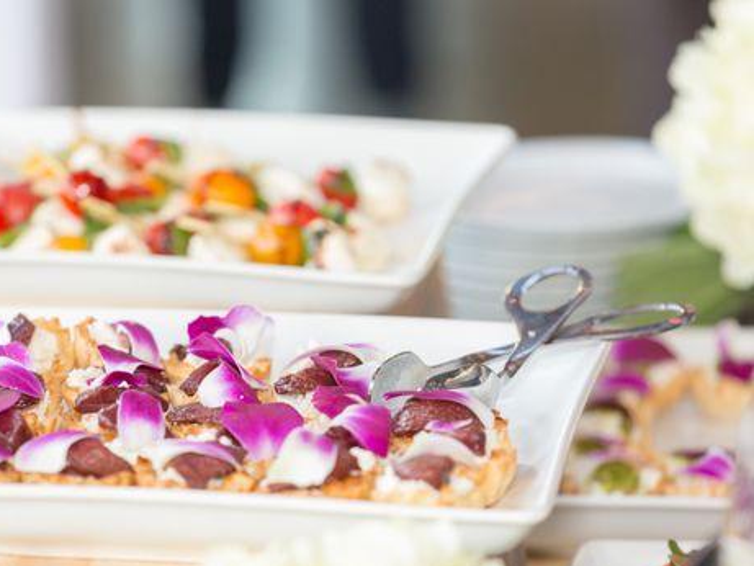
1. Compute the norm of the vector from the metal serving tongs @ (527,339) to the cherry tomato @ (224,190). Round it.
1 ft
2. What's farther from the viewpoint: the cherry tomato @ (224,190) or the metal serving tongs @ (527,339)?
the cherry tomato
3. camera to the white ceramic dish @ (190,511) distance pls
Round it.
3 ft
